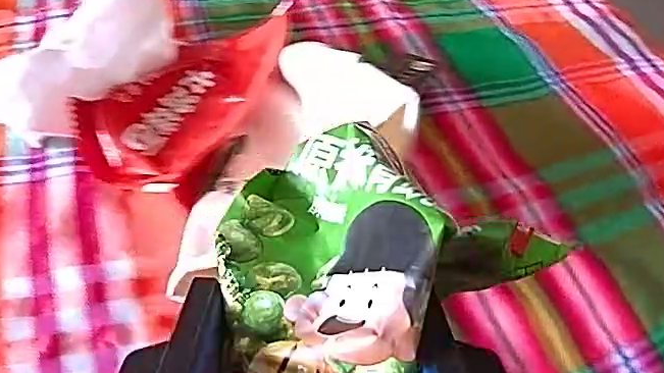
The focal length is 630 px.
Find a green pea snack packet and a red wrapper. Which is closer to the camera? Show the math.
Green pea snack packet: at (336, 254), depth ≈ 10.8 cm
Red wrapper: at (155, 129), depth ≈ 21.7 cm
Depths: 10.8 < 21.7
Closer: green pea snack packet
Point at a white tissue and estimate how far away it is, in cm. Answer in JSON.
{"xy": [115, 38], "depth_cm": 22.9}
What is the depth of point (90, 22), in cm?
22.6
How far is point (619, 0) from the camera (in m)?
1.52
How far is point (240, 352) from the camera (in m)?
0.10
